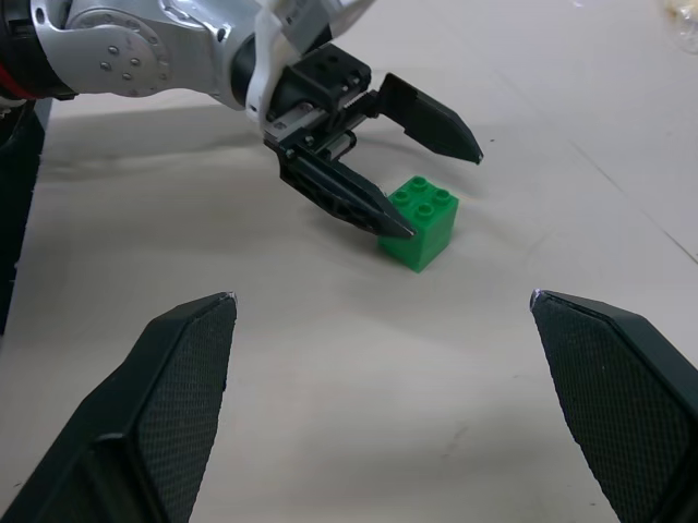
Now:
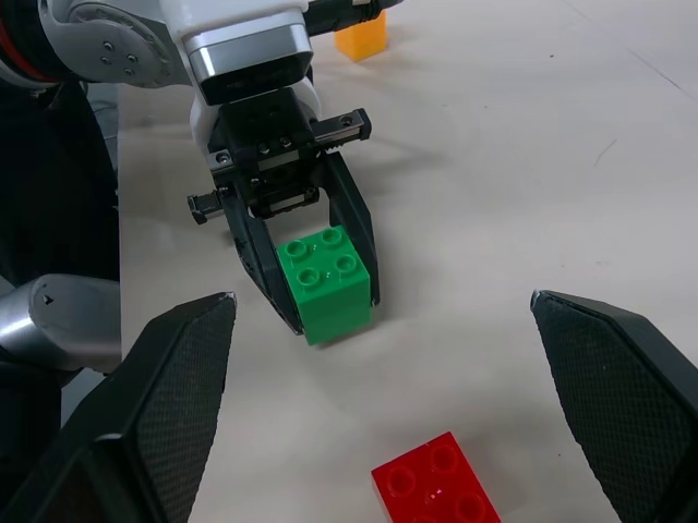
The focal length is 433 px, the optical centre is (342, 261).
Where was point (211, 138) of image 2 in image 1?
moved
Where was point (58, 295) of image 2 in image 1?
out of view
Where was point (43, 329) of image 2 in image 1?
out of view
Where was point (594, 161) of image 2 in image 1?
[537, 267]
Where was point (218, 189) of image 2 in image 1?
moved
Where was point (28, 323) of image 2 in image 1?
out of view
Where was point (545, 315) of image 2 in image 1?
on the gripper
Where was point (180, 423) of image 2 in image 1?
on the gripper
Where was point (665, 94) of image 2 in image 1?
[609, 198]
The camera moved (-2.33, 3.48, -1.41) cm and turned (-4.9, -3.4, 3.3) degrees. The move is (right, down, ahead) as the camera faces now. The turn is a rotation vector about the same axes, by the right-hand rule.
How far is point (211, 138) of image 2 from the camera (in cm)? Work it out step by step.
In image 1: it moved, so can't triangulate
Depth ≈ 19.4 cm
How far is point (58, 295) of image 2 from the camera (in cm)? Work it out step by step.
In image 1: out of view, so can't triangulate
Depth ≈ 37.4 cm
